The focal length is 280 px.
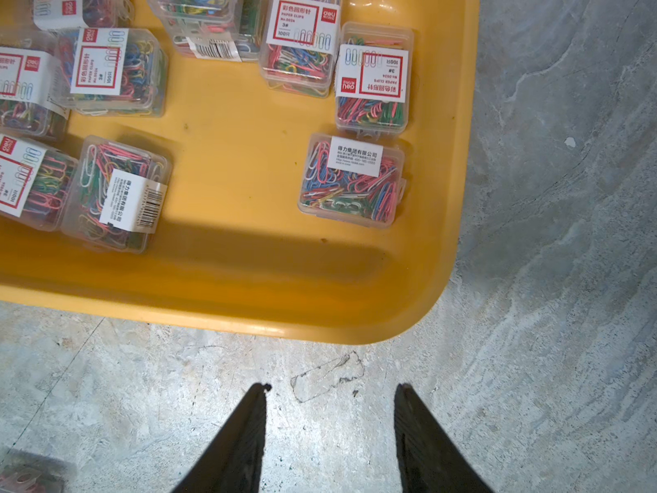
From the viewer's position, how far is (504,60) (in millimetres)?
223

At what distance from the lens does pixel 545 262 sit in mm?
215

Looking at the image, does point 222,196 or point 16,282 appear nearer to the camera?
point 16,282

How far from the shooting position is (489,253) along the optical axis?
0.215m

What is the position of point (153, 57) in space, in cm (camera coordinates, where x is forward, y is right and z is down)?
(20.1, -12.9, -12.9)

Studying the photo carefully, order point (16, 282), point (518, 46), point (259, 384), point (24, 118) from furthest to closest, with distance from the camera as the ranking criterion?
point (518, 46), point (24, 118), point (16, 282), point (259, 384)

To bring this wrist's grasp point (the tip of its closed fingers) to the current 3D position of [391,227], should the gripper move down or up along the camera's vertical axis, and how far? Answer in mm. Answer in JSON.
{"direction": "up", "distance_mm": 63}

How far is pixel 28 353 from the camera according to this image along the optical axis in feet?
0.688

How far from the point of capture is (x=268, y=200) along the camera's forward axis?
0.703 ft

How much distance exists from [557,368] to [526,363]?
0.023m

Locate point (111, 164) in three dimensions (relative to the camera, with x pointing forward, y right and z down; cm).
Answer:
(19.2, -15.2, -5.3)

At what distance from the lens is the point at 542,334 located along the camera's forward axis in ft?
0.695

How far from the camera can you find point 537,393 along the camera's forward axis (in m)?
0.210

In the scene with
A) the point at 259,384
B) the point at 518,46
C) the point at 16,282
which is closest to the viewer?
the point at 259,384

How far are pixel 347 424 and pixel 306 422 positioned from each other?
0.031m

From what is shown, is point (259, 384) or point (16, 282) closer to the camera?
point (259, 384)

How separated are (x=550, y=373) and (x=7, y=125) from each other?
433 mm

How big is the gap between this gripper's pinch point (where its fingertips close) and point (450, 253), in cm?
9.0

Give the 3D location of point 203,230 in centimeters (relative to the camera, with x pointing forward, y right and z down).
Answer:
(21.3, -9.6, -1.1)

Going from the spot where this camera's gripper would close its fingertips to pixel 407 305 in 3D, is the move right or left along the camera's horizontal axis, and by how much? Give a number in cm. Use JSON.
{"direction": "right", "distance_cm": 4.2}

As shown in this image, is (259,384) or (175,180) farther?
(175,180)

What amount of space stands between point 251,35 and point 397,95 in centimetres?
11.3

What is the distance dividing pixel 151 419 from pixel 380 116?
26.9 cm

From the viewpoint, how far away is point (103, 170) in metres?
0.192

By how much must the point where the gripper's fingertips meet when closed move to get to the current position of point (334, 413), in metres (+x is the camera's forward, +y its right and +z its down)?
(0.114, 0.005, 0.068)

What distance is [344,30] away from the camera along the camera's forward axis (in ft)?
0.644

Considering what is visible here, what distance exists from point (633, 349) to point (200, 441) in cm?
33.3
